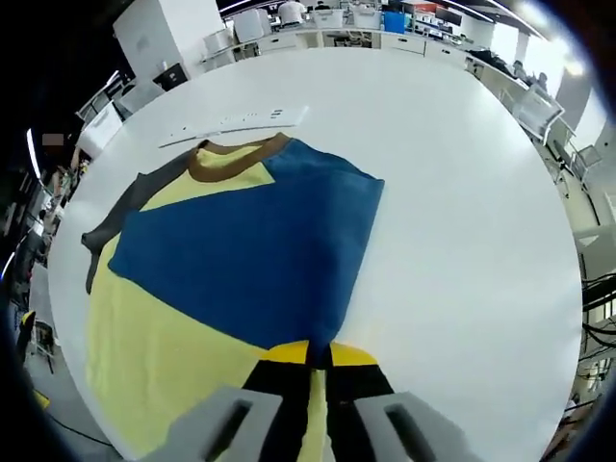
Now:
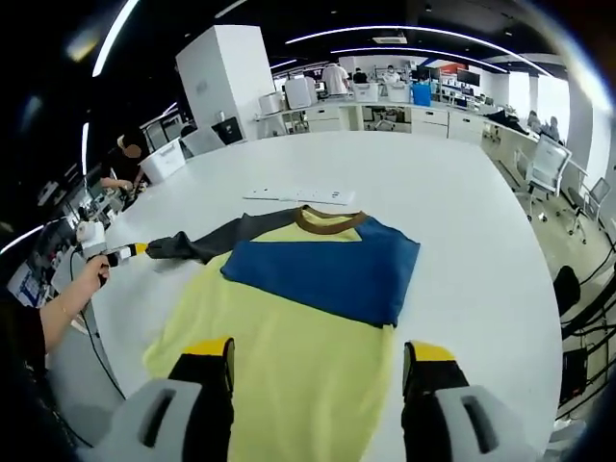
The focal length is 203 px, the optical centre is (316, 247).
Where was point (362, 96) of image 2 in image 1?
[323, 22]
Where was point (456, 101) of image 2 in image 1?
[432, 37]
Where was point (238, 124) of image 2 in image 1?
[182, 69]
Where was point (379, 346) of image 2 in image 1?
hidden
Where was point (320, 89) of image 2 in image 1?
[276, 22]
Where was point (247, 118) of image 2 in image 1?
[193, 61]
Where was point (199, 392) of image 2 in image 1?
on the gripper
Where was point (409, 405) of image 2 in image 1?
on the gripper
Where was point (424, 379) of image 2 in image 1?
on the gripper
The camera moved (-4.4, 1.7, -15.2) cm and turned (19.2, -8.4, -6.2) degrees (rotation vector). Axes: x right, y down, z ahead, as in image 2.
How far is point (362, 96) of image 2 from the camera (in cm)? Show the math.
In image 1: (323, 22)
Lens distortion: too large to triangulate
Depth ≈ 166.3 cm
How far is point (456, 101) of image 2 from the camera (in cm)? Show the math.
In image 1: (432, 37)
Lens distortion: too large to triangulate
Depth ≈ 324.3 cm
